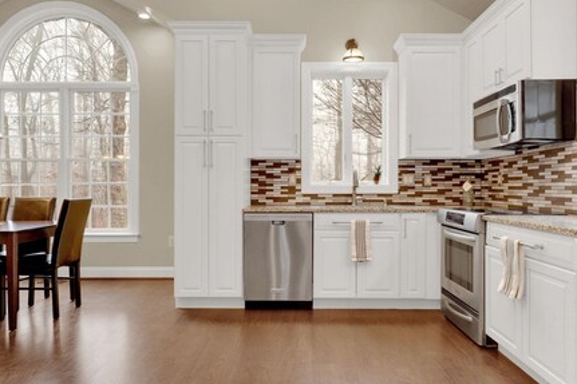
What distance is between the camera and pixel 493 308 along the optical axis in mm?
3185

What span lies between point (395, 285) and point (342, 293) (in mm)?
471

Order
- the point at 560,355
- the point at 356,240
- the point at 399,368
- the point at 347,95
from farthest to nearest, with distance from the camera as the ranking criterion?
the point at 347,95, the point at 356,240, the point at 399,368, the point at 560,355

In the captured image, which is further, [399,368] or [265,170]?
[265,170]

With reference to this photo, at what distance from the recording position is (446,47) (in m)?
4.40

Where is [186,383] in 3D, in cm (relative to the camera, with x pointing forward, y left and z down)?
(273, 57, 106)

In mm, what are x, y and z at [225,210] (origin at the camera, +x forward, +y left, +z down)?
(4259, 549, 162)

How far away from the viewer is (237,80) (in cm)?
426

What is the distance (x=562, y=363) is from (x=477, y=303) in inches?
40.9

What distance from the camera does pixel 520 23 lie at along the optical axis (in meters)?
3.23

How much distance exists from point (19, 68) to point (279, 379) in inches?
197

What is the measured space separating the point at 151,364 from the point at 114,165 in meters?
3.31

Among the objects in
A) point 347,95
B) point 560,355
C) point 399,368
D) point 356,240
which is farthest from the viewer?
point 347,95

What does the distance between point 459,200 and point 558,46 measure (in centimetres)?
204

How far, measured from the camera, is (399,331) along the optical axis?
3.69 metres

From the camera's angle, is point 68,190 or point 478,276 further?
point 68,190

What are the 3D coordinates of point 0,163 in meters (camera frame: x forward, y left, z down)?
(5.80, 3.41, -0.33)

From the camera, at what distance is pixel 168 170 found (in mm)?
5612

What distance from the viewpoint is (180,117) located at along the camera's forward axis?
426cm

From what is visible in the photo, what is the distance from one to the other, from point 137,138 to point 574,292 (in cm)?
469

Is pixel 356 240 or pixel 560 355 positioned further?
pixel 356 240

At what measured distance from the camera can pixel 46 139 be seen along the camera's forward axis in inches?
228

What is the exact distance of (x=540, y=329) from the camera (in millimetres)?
2567
